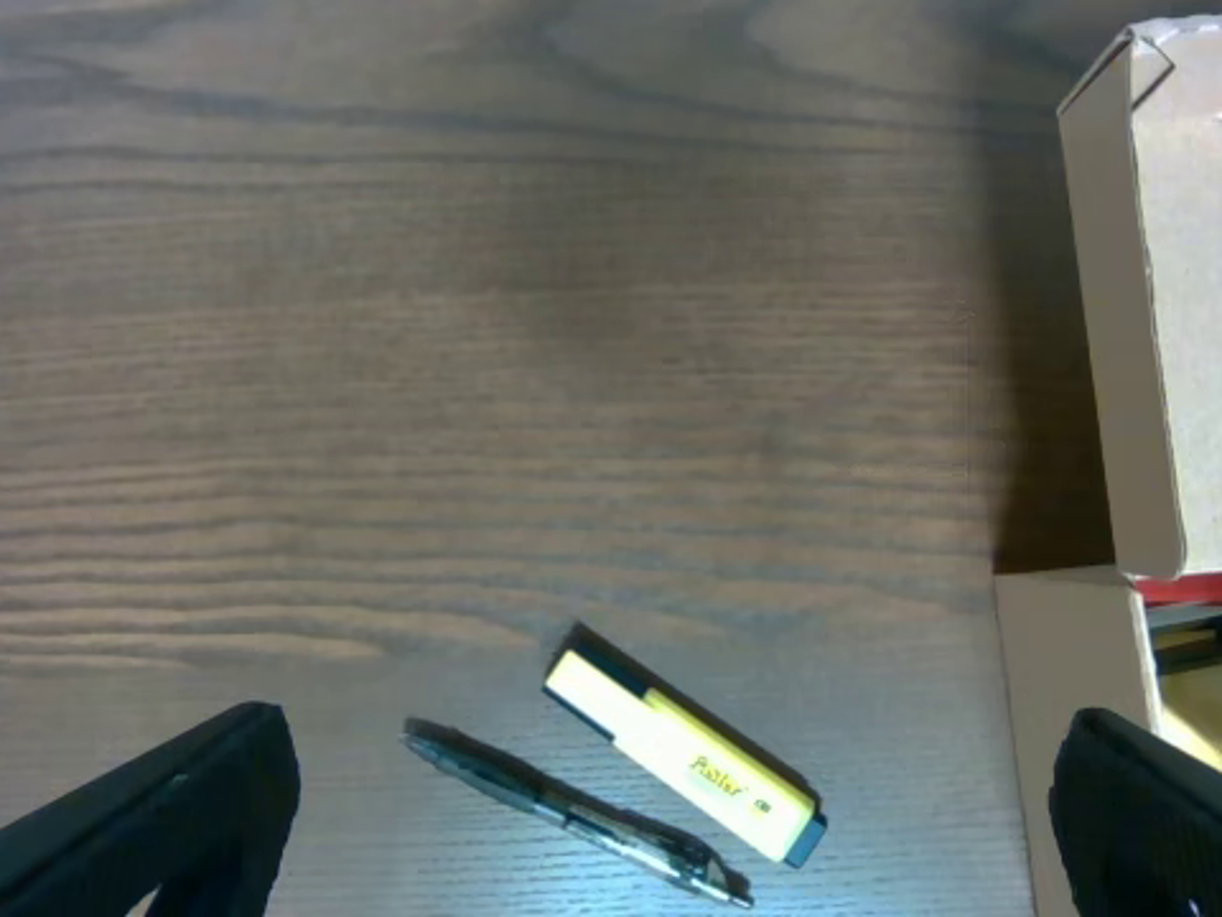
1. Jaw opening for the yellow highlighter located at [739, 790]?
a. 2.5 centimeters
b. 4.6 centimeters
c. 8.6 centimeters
a. 2.5 centimeters
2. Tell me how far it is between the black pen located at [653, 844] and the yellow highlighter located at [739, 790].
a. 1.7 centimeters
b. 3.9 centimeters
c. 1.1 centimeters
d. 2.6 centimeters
b. 3.9 centimeters
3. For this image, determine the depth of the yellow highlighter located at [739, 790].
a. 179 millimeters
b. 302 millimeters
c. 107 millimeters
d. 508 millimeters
b. 302 millimeters
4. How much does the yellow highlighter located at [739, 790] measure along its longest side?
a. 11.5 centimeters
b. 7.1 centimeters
a. 11.5 centimeters
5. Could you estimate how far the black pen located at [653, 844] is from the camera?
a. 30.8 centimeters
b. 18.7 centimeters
a. 30.8 centimeters
